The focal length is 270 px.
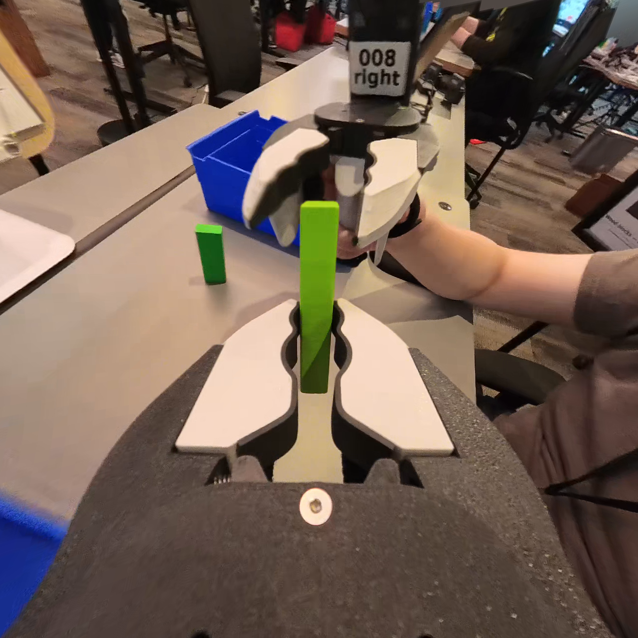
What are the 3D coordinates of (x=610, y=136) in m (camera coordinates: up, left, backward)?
(1.892, -3.023, -2.779)

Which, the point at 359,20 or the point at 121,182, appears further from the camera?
the point at 121,182

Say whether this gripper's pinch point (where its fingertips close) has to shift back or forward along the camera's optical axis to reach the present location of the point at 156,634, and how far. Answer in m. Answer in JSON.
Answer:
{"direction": "back", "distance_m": 0.108}

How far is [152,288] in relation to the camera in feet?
1.195

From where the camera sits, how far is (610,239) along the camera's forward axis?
2.039 feet

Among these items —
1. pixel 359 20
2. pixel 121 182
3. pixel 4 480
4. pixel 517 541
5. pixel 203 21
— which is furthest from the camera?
pixel 203 21

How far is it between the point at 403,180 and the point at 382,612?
0.141m

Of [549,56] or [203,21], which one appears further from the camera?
[549,56]

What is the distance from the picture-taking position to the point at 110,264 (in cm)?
37.3

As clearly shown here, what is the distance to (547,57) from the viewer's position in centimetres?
140.5

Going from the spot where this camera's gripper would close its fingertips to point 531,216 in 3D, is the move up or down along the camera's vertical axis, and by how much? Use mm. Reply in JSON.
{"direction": "up", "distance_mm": 853}

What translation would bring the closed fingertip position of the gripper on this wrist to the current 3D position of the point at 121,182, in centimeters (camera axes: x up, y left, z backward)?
(23.3, 34.9, -32.9)

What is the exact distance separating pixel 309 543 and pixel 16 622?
0.145 ft

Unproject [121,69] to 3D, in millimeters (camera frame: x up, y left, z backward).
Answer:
(2157, 1704, -2312)

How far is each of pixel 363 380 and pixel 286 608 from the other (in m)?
0.052

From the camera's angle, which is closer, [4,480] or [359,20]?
[359,20]

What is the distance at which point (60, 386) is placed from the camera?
27.7cm

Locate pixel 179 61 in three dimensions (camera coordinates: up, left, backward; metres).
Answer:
(2.225, 1.204, -2.311)

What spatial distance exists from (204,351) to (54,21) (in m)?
4.522

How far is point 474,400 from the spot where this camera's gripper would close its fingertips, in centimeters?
32.8

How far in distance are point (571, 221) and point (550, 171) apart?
1.008 meters

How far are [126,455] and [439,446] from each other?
0.073 meters

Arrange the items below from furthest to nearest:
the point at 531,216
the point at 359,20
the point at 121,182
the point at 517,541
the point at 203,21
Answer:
1. the point at 531,216
2. the point at 203,21
3. the point at 121,182
4. the point at 359,20
5. the point at 517,541

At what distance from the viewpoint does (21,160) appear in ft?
4.844

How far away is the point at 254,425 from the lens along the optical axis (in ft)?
0.222

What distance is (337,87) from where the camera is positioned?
3.566 ft

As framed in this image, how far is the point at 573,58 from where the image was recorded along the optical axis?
4.322 ft
